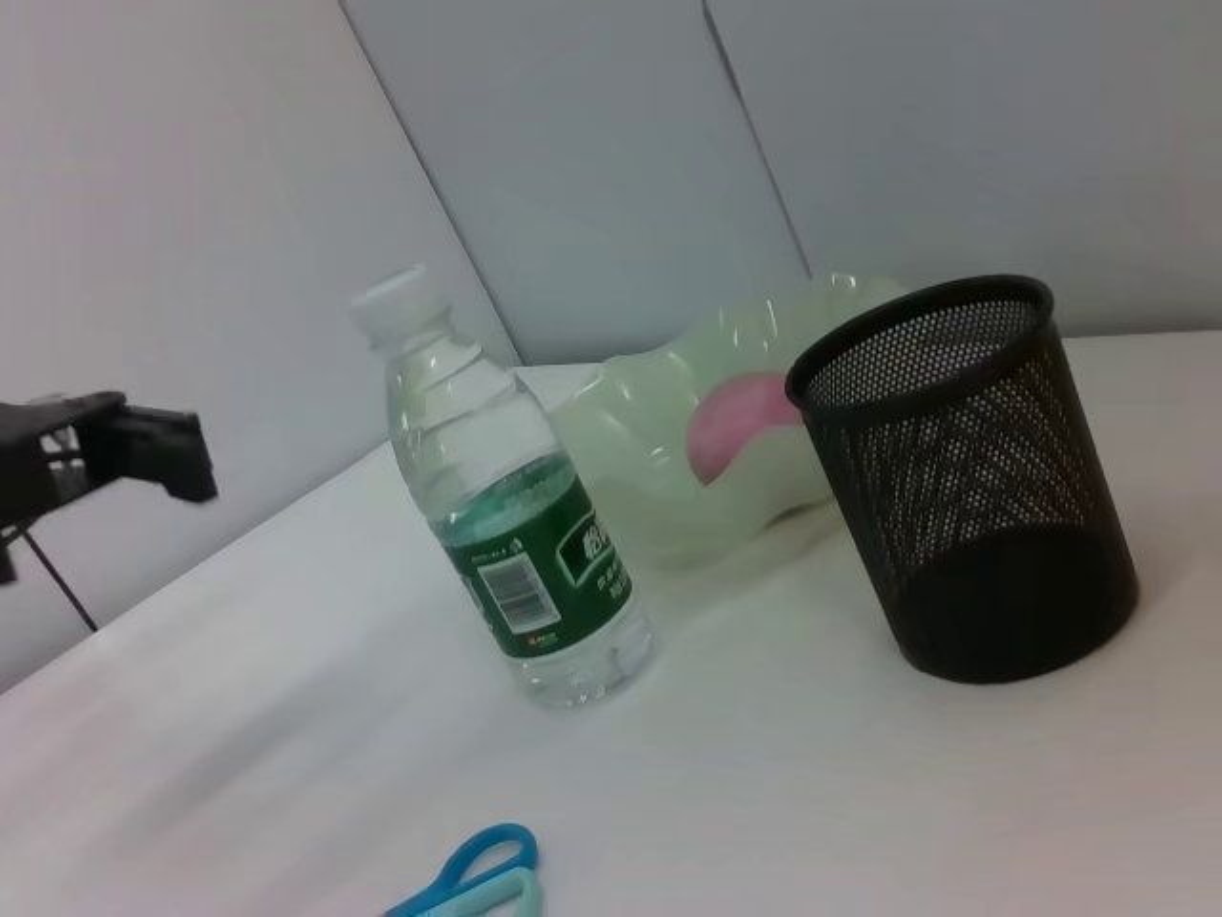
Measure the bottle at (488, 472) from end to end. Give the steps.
Physical size ~ 17.8 cm
Endpoints: (383, 283), (610, 692)
Apparent size = sqrt((610 - 383)**2 + (692 - 283)**2) = 468 px
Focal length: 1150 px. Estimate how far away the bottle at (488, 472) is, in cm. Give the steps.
Distance from the camera = focal length * physical size / apparent size = 1150 * 17.8 / 468 = 43.7 cm
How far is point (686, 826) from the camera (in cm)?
36.5
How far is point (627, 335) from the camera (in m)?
0.877
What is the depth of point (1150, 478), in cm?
42.8
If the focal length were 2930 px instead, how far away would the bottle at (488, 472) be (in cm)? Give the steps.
Distance from the camera = focal length * physical size / apparent size = 2930 * 17.8 / 468 = 111.4 cm
